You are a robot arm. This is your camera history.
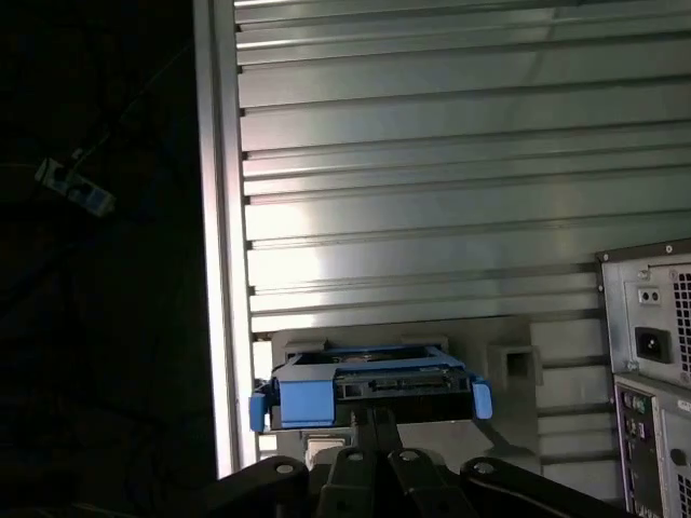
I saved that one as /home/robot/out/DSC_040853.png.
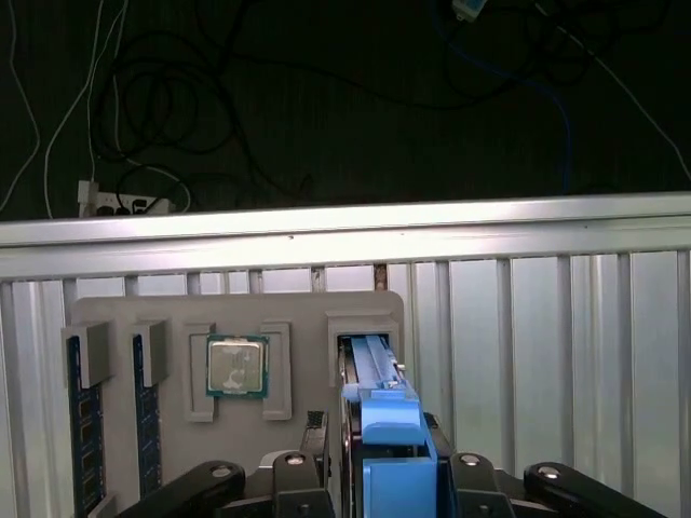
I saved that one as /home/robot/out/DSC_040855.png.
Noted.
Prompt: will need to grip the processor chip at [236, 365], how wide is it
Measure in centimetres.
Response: roughly 3.6 cm

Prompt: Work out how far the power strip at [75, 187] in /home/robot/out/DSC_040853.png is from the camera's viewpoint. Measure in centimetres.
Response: roughly 121.8 cm

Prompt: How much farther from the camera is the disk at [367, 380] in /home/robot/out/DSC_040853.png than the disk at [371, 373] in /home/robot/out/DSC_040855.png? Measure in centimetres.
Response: 4.1 cm

